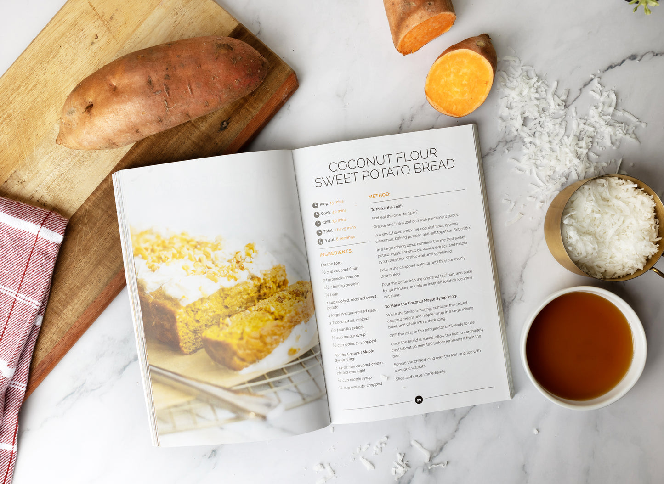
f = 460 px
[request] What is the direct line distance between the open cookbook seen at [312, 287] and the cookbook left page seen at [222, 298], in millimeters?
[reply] 73
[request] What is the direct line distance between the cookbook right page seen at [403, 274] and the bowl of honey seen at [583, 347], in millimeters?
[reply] 154
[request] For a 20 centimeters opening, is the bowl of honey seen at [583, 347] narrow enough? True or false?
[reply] True.
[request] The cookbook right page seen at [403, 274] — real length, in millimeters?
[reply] 231
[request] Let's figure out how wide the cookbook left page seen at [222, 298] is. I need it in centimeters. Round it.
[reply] 14
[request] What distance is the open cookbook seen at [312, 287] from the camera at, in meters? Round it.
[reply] 0.38
